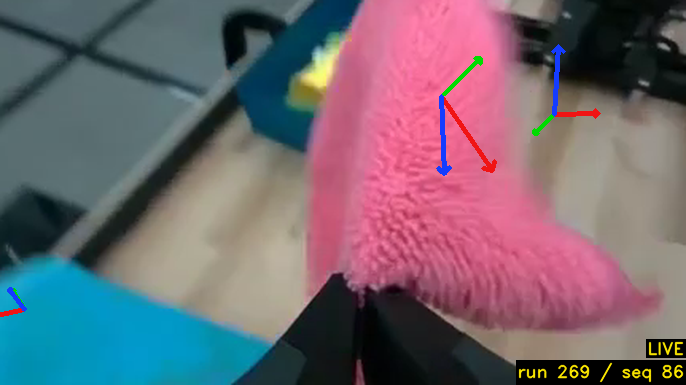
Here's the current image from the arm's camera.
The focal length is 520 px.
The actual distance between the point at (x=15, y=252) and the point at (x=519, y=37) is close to 31in.
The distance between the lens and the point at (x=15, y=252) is 30in.
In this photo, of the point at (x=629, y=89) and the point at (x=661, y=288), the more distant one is the point at (x=629, y=89).
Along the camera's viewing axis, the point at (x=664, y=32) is 28in out.
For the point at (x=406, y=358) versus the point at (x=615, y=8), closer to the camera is the point at (x=406, y=358).
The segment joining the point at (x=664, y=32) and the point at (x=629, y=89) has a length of 6in.
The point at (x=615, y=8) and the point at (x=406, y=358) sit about 26in from each other.
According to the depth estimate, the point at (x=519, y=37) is 27in from the camera.
